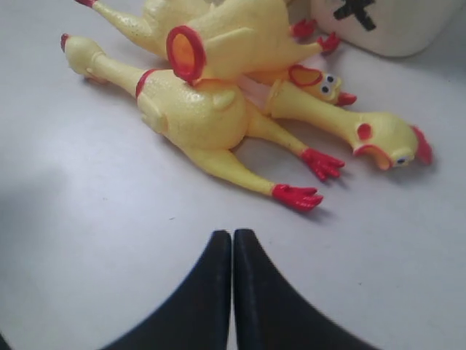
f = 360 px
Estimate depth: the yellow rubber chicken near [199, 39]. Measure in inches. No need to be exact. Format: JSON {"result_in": 12}
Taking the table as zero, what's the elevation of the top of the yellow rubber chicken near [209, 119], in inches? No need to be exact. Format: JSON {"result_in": 3}
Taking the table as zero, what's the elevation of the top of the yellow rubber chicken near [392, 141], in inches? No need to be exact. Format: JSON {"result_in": 2}
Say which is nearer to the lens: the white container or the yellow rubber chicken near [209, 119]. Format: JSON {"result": "yellow rubber chicken"}
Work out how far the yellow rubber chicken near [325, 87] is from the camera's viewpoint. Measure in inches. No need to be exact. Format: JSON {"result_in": 14}
